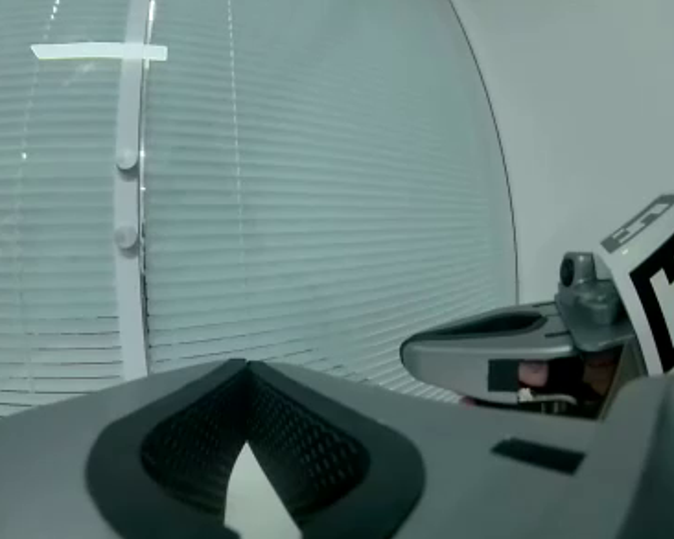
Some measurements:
Is it the case that the spot at (161, 107) is closer to the camera than the spot at (365, 124)?
Options: Yes | No
Answer:
Yes
So how far away from us is the spot at (183, 302) in this picture?
Options: 19.3 inches | 5.8 inches | 8.7 inches | 12.9 inches
Answer:
12.9 inches
How far is the spot at (35, 403) from me, looking through this camera?
Options: 8.2 inches | 5.3 inches | 3.4 inches
Answer:
8.2 inches
What's the distance between the spot at (183, 302) and the spot at (196, 122)?
Options: 4.1 inches | 10.2 inches | 6.5 inches
Answer:
10.2 inches
depth of the spot at (196, 122)
Options: 12.7 inches | 98.2 inches | 25.1 inches | 49.7 inches
Answer:
12.7 inches
